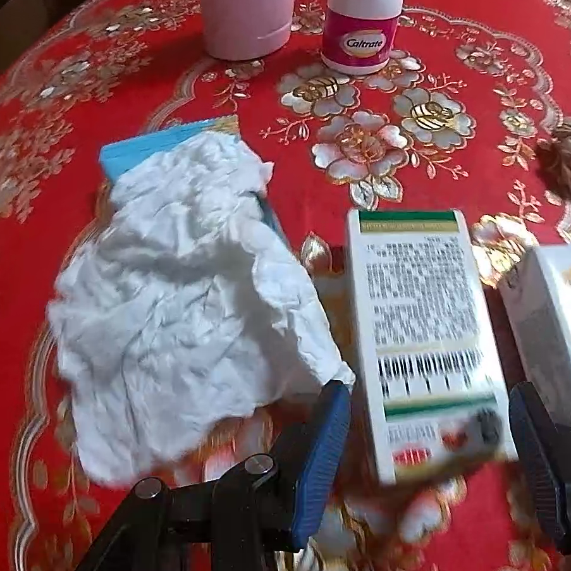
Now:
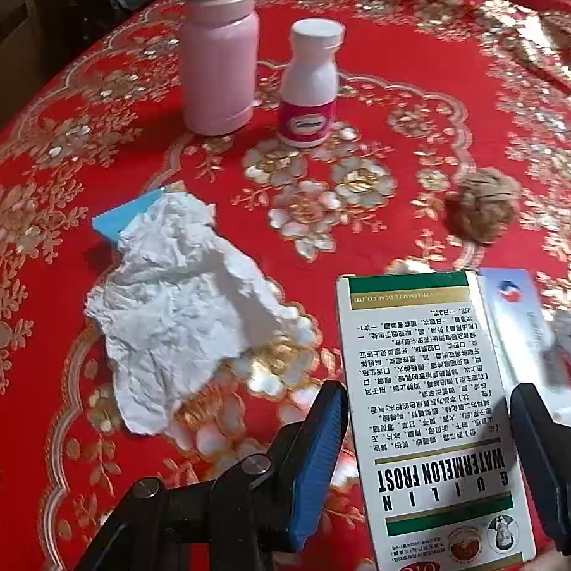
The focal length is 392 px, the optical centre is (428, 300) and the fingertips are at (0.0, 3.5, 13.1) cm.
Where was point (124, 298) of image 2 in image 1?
[100, 280]
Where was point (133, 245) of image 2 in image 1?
[129, 200]
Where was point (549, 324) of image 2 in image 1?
out of view
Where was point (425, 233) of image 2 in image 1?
[518, 185]
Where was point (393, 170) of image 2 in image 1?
[470, 108]
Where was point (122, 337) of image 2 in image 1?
[81, 349]
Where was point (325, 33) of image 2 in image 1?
out of view
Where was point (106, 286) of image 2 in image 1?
[85, 253]
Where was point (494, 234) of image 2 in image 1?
out of view
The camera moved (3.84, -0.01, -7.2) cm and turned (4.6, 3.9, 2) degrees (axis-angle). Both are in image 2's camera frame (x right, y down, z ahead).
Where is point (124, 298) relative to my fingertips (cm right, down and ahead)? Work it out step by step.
Same point in image 1: (100, 280)
Lens distortion: large, but it mostly cancels out here
Corrected for the turn = (100, 280) rotated by (-4.6, -3.9, -2) degrees = (52, 324)
Shift in x = 52 - 124 = -72 px
Pixels from centre = 52 - 428 = -376 px
Depth = (focal length · move right - pixels from centre · move ahead) / shift = (392 · 3.84 - (-376) · (-7.2)) / (-72) = (1505.28 - 2707.2) / (-72) = -1201.92 / (-72) = 16.7 cm
Right of the camera ≈ -16.7 cm
Down from the camera ≈ -0.1 cm
From the fingertips = (right, down, depth) - fingertips = (-16.7, -0.1, 16.7) - (0.0, 3.5, 13.1) = (-16.7, -3.6, 3.6) cm
Between the fingers? no
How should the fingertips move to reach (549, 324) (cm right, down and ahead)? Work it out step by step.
Same point in image 1: out of view, so can't triangulate
Estimated depth ≈ 27.5 cm
Right of the camera ≈ 8.9 cm
Down from the camera ≈ 1.8 cm
From the fingertips = (right, down, depth) - fingertips = (8.9, 1.8, 27.5) - (0.0, 3.5, 13.1) = (8.9, -1.7, 14.4) cm
Between the fingers? no
